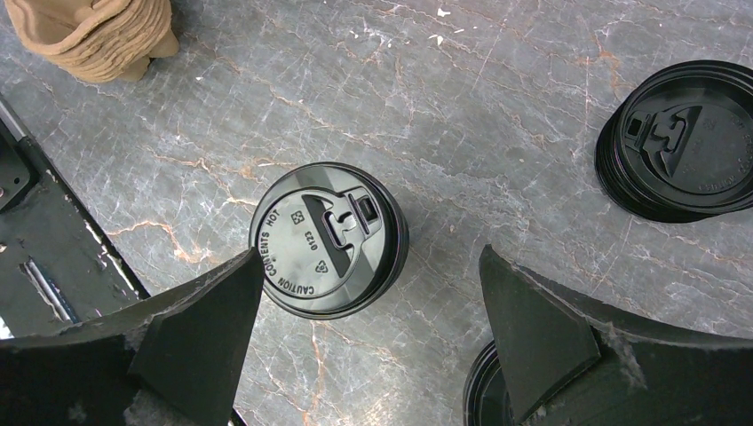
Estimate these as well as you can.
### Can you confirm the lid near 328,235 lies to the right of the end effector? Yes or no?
no

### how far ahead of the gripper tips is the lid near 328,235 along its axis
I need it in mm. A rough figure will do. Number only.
36

